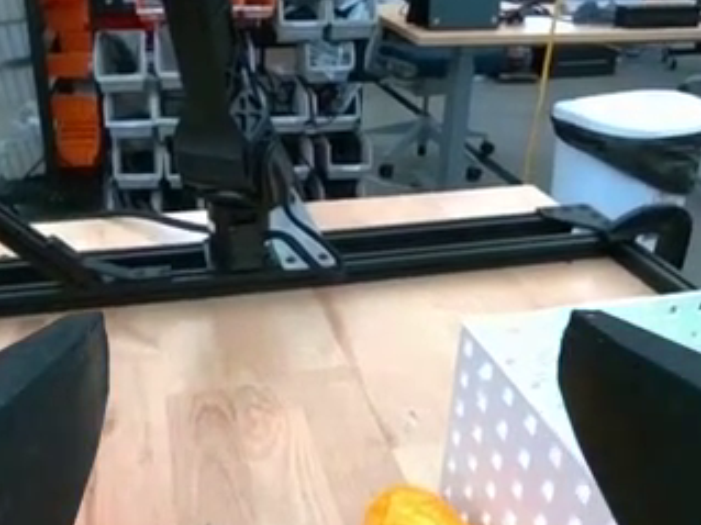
How much farther from the viewer is the spot at pixel (x=579, y=165) than the spot at pixel (x=181, y=262)? No need to be exact. Write numbers in words.
one hundred forty-four centimetres
